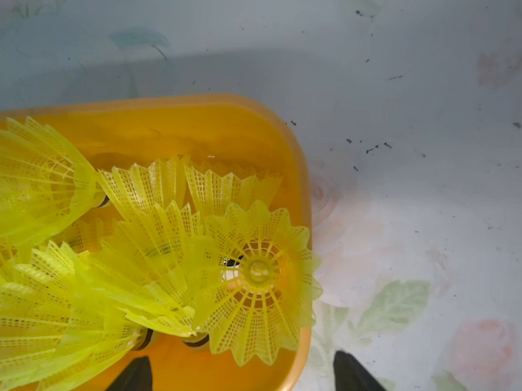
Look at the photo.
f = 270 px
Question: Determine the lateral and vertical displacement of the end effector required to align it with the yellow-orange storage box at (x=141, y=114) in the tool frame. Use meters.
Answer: Left: 0.057 m and up: 0.068 m.

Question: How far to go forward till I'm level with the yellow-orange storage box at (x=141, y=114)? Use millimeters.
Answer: Approximately 103 mm.

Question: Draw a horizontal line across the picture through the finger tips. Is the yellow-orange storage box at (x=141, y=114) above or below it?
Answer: Above.

